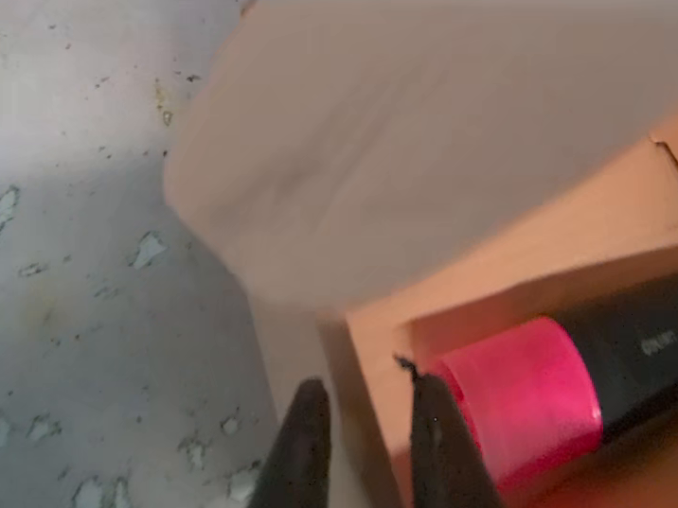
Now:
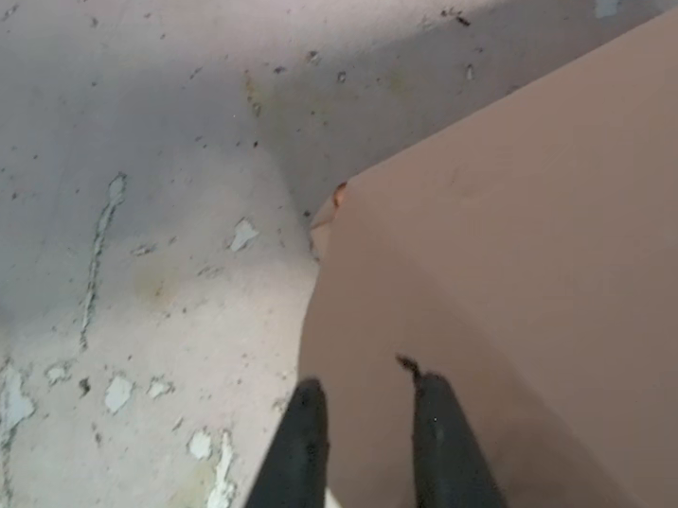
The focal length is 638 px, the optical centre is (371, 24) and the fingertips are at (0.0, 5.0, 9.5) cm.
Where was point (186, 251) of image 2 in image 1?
[82, 270]
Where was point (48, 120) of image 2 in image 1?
out of view
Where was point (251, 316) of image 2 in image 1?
[155, 342]
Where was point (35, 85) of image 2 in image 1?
out of view
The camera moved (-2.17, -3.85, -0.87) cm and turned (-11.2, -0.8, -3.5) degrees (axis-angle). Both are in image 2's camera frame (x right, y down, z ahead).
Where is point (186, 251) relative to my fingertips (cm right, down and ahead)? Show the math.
Same point in image 1: (82, 270)
Lens distortion: small
With the camera's turn undone = (82, 270) rotated by (11.2, 0.8, 3.5) degrees = (97, 118)
Disparity in y = 118 - 251 = -133 px
Pixels from centre = 118 - 24 = 94 px
Depth = (focal length × move down - pixels from centre × move ahead) / disparity = (638 × (-3.85) - 94 × (-0.87)) / (-133) = (-2456.3 - (-81.78)) / (-133) = -2374.52 / (-133) = 17.9 cm
Right of the camera ≈ -5.2 cm
Down from the camera ≈ 5.9 cm
From the fingertips = (right, down, depth) - fingertips = (-5.2, 5.9, 17.9) - (0.0, 5.0, 9.5) = (-5.2, 0.9, 8.4) cm
Would the fingertips close on that exact spot? no
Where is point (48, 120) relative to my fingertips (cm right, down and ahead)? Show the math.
Same point in image 1: out of view, so can't triangulate
Depth by eye ≈ 17.8 cm
Right of the camera ≈ -9.0 cm
Down from the camera ≈ 2.5 cm
From the fingertips = (right, down, depth) - fingertips = (-9.0, 2.5, 17.8) - (0.0, 5.0, 9.5) = (-9.0, -2.5, 8.3) cm
Would the fingertips close on that exact spot? no
